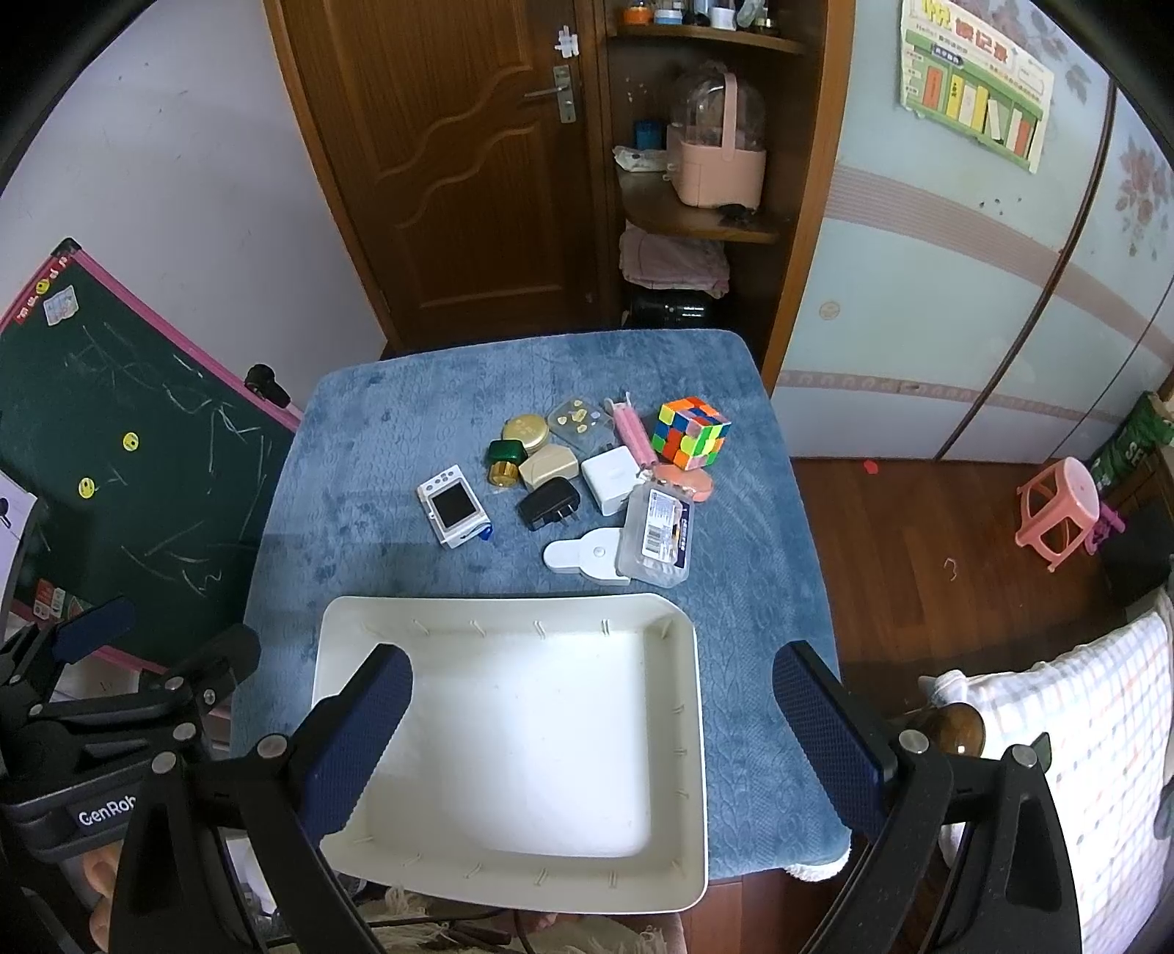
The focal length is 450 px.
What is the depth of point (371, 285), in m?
1.342
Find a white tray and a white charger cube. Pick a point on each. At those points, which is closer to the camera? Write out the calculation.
White tray: at (540, 776), depth ≈ 35.0 cm
White charger cube: at (613, 475), depth ≈ 46.0 cm
Comparison: 35.0 < 46.0
Answer: white tray
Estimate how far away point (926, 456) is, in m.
1.248
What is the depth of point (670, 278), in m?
1.009
